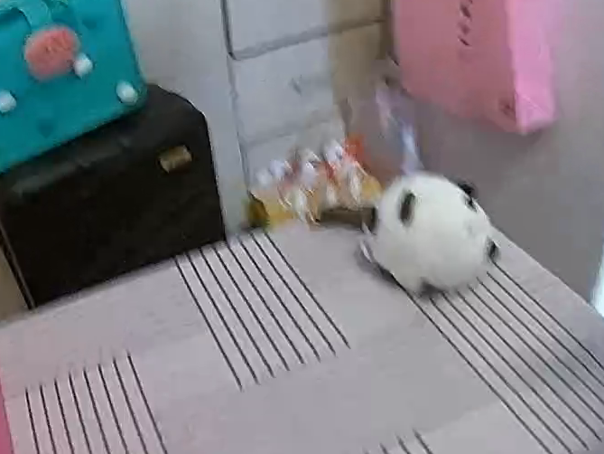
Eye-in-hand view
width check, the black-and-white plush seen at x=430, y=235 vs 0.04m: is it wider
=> yes
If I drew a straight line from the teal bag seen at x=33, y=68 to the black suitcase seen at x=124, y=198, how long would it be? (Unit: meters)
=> ~0.233m
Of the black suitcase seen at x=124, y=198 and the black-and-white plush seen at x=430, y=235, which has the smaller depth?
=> The black-and-white plush is nearer the lens.
